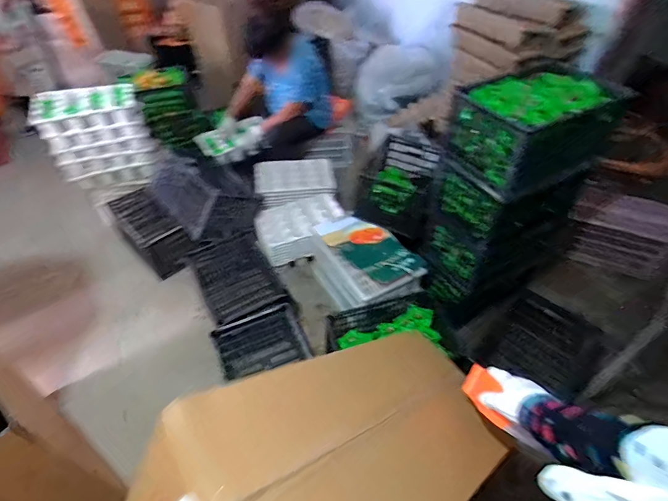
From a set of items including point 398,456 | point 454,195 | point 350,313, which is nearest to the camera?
point 398,456

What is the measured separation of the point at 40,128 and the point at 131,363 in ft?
3.77

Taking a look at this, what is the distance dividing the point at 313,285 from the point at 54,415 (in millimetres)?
1139

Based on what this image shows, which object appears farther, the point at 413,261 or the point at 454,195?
the point at 413,261

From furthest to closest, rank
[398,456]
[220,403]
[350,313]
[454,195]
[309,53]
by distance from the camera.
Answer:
[309,53], [350,313], [454,195], [398,456], [220,403]

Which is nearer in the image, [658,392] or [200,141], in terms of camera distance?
[658,392]

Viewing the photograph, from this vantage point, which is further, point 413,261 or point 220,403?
point 413,261

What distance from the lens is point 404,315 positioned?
5.128ft

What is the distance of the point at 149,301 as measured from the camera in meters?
1.71

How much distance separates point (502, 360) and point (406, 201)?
85.2 cm

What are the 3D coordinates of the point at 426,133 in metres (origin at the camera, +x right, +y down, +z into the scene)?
(0.581, -0.736, 2.438)

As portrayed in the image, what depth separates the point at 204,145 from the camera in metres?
2.25

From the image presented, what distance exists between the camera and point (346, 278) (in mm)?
1608

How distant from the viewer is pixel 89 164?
193.0 centimetres

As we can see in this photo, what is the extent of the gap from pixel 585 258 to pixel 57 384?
2339 mm

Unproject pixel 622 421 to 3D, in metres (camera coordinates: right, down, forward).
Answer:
(0.350, 0.208, 0.471)

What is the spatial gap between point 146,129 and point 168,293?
2.820ft

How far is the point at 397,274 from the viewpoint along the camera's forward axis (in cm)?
155.2

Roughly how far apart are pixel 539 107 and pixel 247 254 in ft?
3.86

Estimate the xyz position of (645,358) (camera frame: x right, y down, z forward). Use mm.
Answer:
(1182, 409, 1471)

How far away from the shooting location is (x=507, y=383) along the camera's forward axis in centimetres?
65.6

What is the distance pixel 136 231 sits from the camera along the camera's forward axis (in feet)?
5.97

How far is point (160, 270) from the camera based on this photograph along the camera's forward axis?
182.2 centimetres
